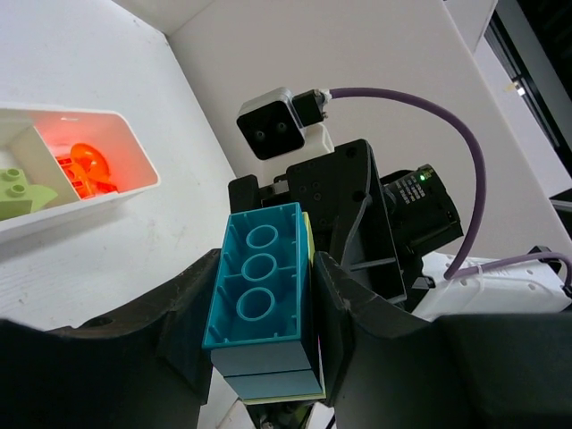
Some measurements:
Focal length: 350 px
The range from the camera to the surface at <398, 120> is 732 millimeters.
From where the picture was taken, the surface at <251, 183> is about 245 millimeters away.
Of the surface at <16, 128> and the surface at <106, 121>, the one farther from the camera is the surface at <106, 121>.
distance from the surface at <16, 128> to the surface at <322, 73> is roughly 603 millimeters
